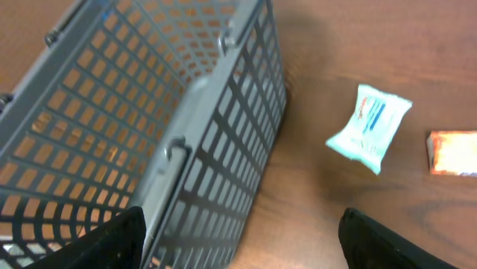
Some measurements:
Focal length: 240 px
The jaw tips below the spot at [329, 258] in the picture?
no
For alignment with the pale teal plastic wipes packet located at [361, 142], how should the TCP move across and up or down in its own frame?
18.7 cm right, 10.2 cm down
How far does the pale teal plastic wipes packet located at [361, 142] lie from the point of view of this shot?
37.1 cm
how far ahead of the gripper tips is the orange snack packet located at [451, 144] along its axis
21.7 cm
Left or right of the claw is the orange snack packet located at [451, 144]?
right
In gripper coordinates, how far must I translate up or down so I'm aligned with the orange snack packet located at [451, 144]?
8.4 cm down
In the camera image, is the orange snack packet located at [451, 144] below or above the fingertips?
above
